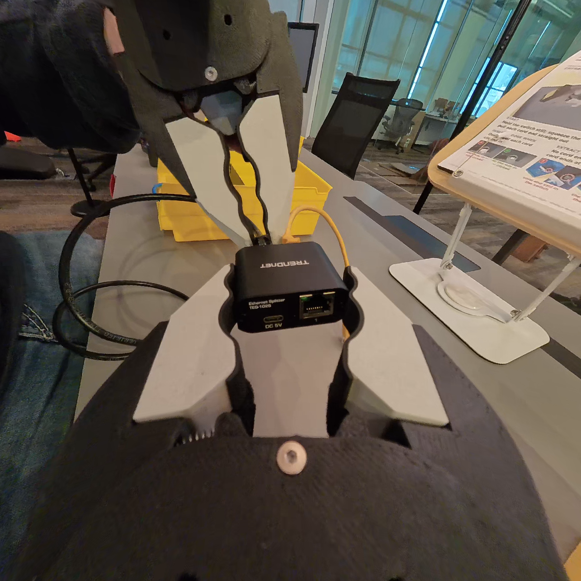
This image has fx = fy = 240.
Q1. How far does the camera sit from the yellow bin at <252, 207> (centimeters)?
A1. 41

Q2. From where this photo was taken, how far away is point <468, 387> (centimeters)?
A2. 7

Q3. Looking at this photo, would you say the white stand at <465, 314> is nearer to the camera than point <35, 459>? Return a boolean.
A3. False

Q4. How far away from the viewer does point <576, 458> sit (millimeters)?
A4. 250

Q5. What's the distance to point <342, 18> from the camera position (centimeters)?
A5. 390

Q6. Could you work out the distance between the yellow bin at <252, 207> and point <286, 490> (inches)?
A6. 16

